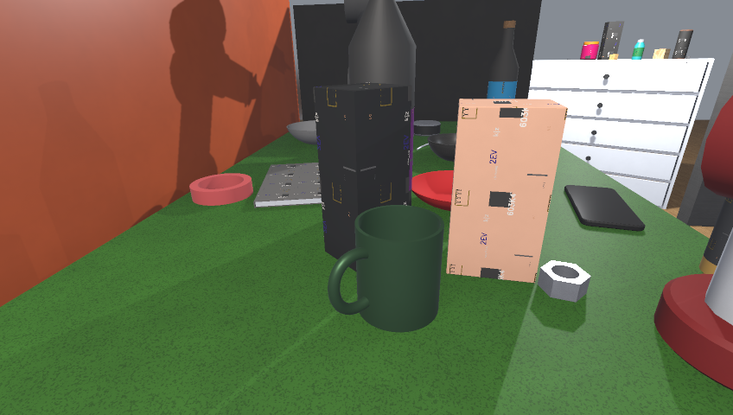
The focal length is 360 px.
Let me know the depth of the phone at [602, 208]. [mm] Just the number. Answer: 530
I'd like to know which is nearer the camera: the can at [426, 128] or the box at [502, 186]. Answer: box
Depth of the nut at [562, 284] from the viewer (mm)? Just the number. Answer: 344
